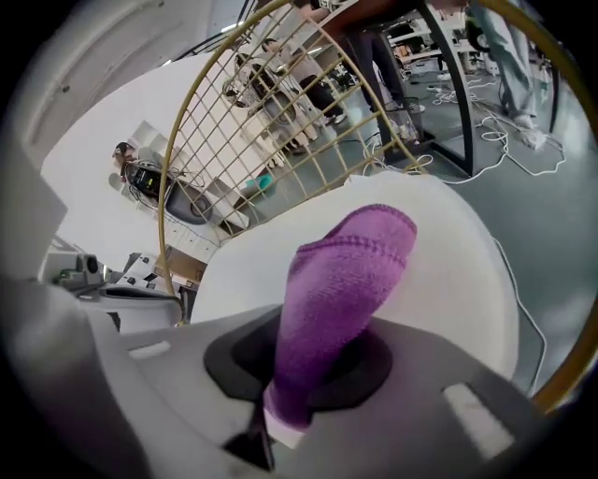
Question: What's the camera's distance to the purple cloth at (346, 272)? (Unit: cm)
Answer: 7.1

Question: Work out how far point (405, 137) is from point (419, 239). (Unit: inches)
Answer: 37.8

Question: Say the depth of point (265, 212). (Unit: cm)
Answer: 142.3

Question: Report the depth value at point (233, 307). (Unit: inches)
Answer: 7.7

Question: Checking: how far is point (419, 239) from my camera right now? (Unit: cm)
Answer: 8.7

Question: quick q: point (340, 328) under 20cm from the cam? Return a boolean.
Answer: true

